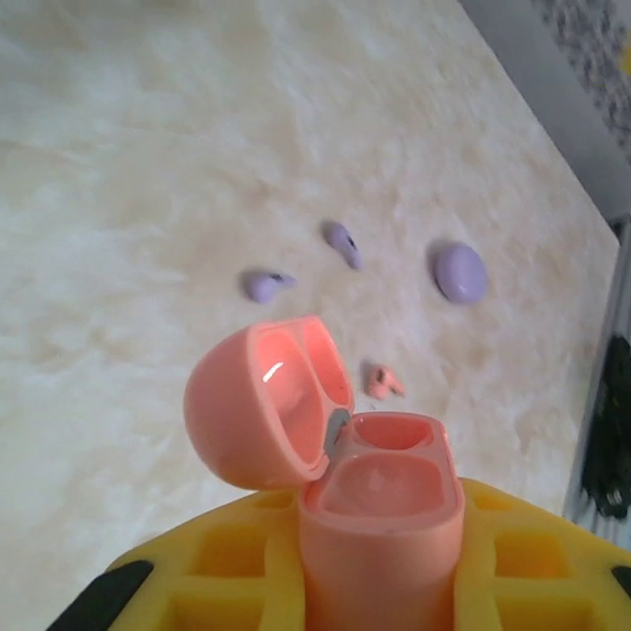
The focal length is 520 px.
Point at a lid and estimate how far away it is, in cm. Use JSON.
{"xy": [260, 401], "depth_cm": 6.0}
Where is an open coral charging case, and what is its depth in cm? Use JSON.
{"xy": [383, 505], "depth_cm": 6.9}
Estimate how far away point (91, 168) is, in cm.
25.6
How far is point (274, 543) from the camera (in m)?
0.07
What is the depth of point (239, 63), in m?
0.34
